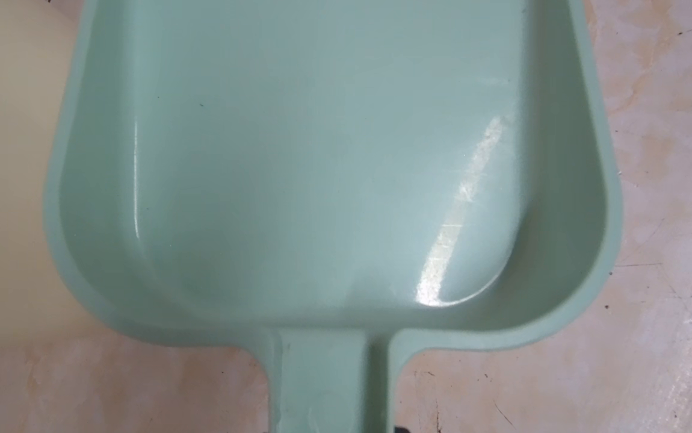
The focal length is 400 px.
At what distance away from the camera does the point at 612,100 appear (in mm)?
256

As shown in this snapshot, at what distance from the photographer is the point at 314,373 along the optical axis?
7.9 cm

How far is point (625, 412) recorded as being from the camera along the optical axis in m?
0.225

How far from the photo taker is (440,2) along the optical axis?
136mm

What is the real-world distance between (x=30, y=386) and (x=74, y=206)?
1.162 ft

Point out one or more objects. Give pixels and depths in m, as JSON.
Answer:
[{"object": "dustpan", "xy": [302, 135], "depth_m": 0.127}]

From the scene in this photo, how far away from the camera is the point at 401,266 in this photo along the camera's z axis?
0.121 m

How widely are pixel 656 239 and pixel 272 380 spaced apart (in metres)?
0.246

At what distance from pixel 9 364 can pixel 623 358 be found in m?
0.481

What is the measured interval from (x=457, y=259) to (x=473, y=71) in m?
0.056

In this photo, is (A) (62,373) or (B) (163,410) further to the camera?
(A) (62,373)

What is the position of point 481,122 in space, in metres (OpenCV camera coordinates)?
(0.042, -0.027, 0.131)

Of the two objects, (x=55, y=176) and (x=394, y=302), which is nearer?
(x=55, y=176)

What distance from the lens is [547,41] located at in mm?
130

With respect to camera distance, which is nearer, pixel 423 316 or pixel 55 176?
pixel 55 176

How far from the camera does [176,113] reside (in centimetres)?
12.6

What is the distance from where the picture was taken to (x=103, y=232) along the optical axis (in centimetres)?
10.5

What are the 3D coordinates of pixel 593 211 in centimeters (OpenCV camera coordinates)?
(5.9, -0.1, 10.2)
